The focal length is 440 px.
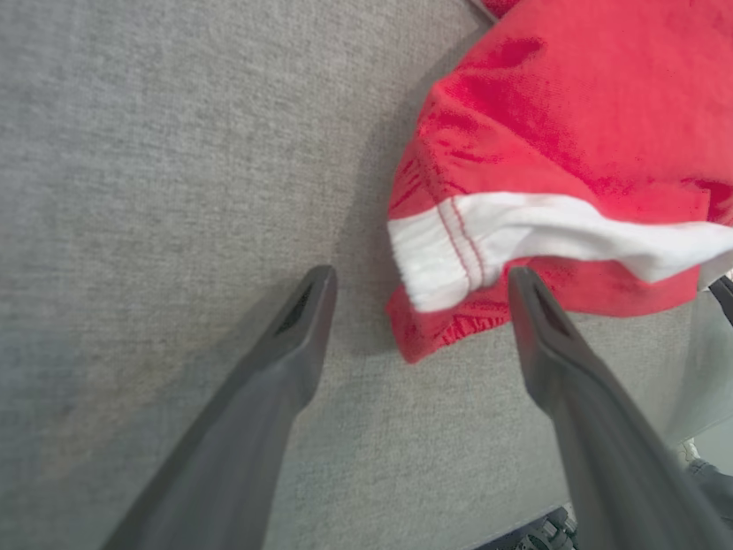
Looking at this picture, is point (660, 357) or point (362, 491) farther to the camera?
point (660, 357)

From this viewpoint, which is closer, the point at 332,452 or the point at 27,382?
the point at 27,382

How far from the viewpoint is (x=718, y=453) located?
1.140m

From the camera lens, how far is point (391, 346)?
13.4 centimetres

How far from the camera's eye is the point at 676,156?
0.141 m

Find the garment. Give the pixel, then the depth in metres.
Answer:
[603,103], 0.121 metres

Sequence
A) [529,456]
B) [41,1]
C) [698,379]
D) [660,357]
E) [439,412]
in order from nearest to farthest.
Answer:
[41,1], [439,412], [529,456], [660,357], [698,379]

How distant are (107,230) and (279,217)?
0.038 m

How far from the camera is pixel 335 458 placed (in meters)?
0.126

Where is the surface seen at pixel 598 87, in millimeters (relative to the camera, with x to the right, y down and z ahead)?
(68, -55, 119)

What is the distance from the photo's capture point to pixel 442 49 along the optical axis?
0.465 feet

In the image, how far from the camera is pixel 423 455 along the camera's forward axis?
0.144 meters

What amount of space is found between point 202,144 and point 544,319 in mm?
86

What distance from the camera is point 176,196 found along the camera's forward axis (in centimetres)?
10.1

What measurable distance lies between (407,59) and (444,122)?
4.2 cm

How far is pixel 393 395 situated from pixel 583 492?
0.244 feet

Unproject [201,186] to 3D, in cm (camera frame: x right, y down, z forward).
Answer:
(-3.8, -2.1, 10.3)

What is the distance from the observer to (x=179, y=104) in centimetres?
10.0
